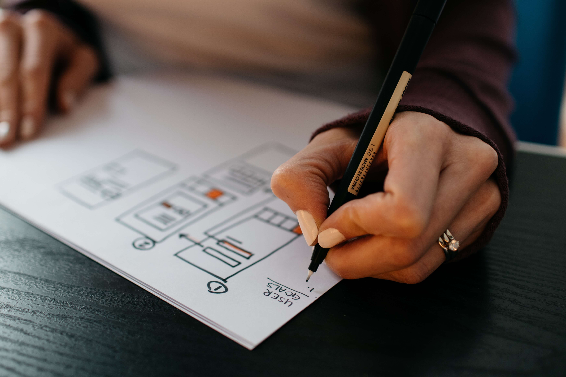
(1) The pen barrel at (381, 106) — how wide is it in reality? Give it in m.
Solution: About 0.008 m
